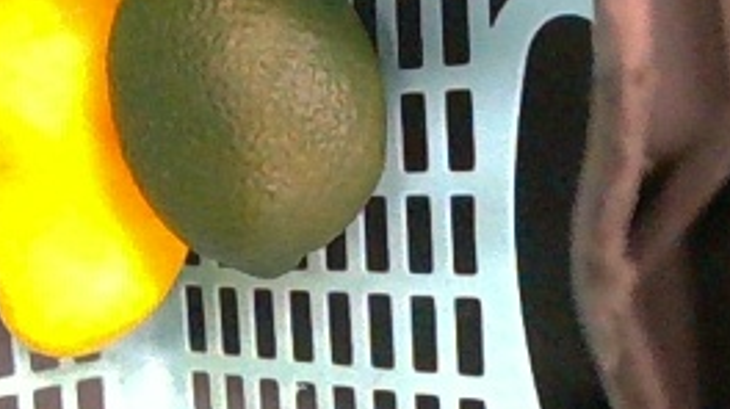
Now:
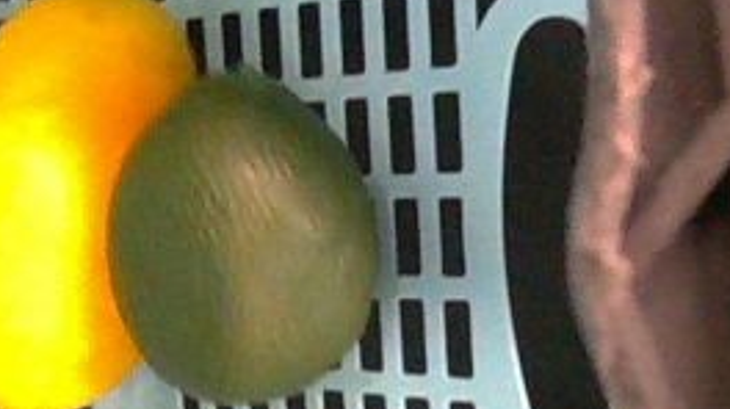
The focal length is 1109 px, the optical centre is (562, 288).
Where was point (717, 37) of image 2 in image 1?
moved
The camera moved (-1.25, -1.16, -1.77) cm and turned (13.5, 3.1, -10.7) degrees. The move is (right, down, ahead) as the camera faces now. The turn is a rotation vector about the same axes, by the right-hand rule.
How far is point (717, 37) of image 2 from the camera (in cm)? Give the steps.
Same point in image 1: it moved, so can't triangulate
Depth ~ 6.7 cm
